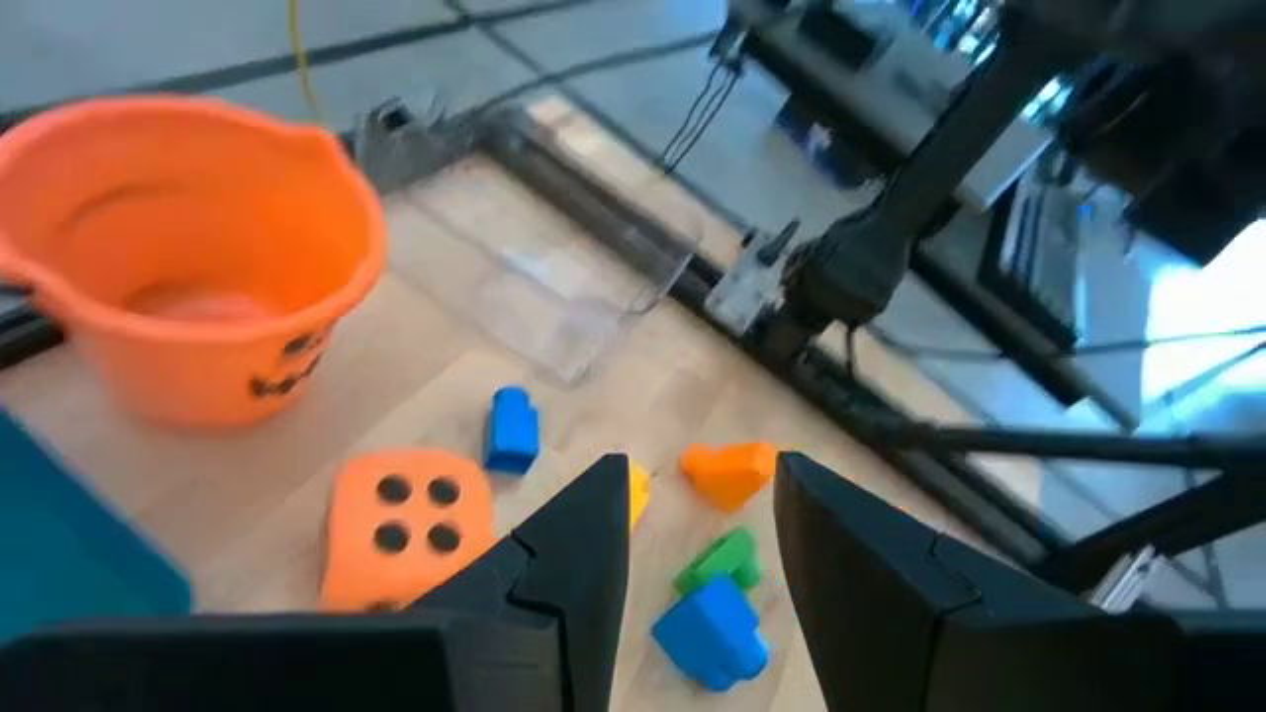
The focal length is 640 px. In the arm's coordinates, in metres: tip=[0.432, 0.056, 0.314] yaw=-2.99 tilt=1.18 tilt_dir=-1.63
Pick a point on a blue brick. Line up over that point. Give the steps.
Blue brick: at (705, 631)
Spot straight below the gripper: below the image
Error right in the image ≈ 0.163 m
Error up in the image ≈ 0.092 m
Image right, in the arm's axes = (cos(yaw), sin(yaw)) = (cos(-2.99), sin(-2.99)) = (-0.989, -0.151)
Image up, in the arm's axes = (-sin(yaw), cos(yaw)) = (0.151, -0.989)
Move = error right × image right + error up × image up = 0.163 × (-0.989, -0.151) + 0.092 × (0.151, -0.989) = (-0.147, -0.116) m
New position = tip + move = (0.432, 0.056) + (-0.147, -0.116) = (0.285, -0.060) m
Distance to move = √((-0.147)² + (-0.116)²) = 0.187 m
Lined up before the move (within 0.02 m)? 0.187 ≥ 0.02, so no
